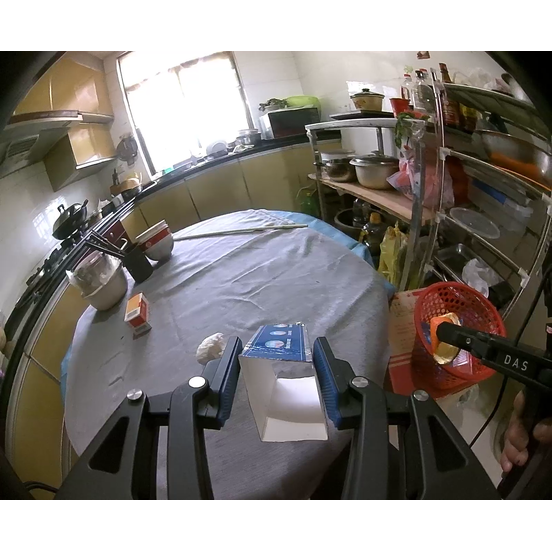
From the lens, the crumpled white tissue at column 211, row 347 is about 286 mm away.
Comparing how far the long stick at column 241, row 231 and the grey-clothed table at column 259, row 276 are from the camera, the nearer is the grey-clothed table.
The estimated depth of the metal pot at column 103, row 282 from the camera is 444 mm.
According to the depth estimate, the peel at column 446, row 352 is 143 mm from the camera.
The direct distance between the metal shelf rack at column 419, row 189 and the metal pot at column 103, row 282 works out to 899 mm.
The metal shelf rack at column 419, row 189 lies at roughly 429 mm from the camera.
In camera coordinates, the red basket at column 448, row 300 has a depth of 376 mm.
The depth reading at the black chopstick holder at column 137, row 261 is 529 mm.
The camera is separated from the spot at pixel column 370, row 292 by 326 mm.
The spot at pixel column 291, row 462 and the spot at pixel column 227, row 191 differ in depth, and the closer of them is the spot at pixel column 291, row 462.
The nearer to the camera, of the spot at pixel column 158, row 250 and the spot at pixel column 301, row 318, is the spot at pixel column 301, row 318.
